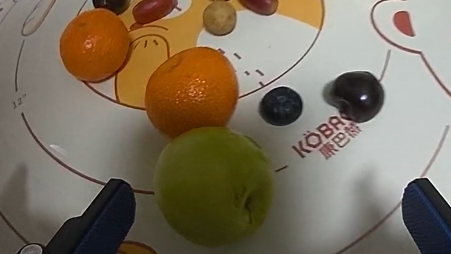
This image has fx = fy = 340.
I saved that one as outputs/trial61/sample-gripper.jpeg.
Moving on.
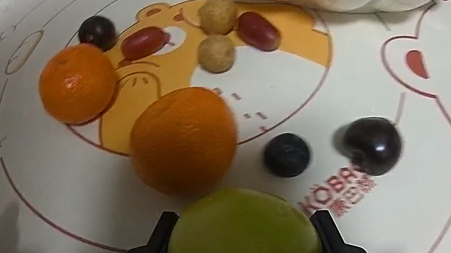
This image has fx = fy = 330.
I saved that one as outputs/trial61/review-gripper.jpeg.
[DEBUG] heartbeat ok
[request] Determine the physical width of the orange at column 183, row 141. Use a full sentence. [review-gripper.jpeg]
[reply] A grasp on the orange at column 183, row 141 requires a jaw opening of about 4.5 centimetres.
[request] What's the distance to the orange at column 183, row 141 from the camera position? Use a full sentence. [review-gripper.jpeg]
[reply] From where the picture was taken, the orange at column 183, row 141 is about 12.0 centimetres away.
